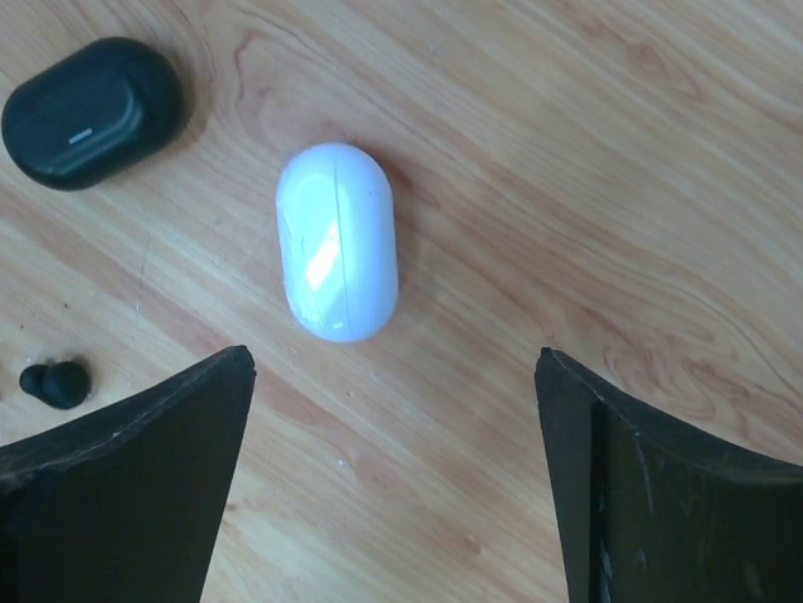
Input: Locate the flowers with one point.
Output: I'd need a view that shows the flowers, and this one doesn't.
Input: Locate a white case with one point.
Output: (x=337, y=257)
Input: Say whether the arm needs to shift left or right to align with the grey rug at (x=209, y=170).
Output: This image doesn't seem to have a grey rug in it.
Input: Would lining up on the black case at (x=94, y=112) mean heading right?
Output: Nope.
